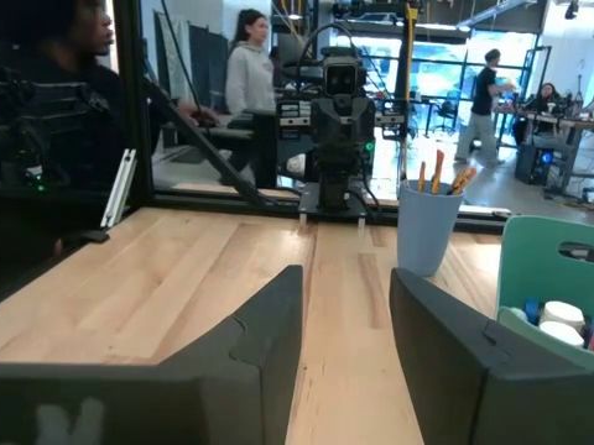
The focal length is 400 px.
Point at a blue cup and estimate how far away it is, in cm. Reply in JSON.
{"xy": [426, 210], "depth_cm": 51.2}
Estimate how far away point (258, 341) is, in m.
0.07
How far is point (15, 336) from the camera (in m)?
0.38
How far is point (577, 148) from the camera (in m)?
4.31
